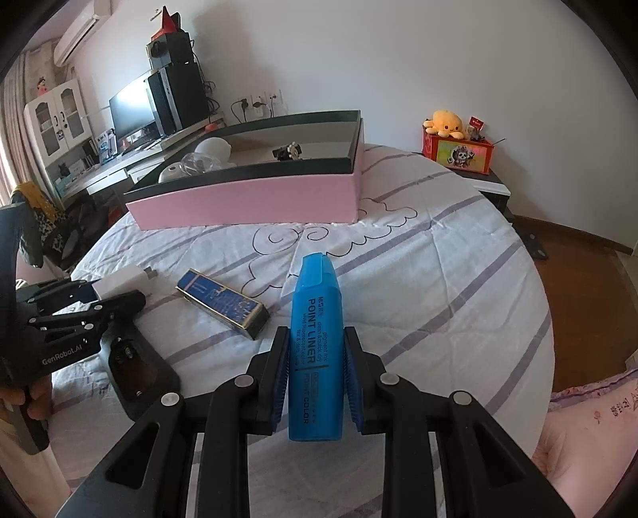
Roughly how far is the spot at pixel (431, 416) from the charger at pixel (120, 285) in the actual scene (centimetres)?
approximately 21.7 centimetres
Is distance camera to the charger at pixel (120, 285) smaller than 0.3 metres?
yes
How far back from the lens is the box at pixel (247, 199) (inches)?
approximately 8.1 inches
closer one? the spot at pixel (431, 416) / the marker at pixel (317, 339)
the spot at pixel (431, 416)
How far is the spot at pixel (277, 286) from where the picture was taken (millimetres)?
approximately 163 millimetres
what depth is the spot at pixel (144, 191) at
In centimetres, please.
approximately 21.9 centimetres
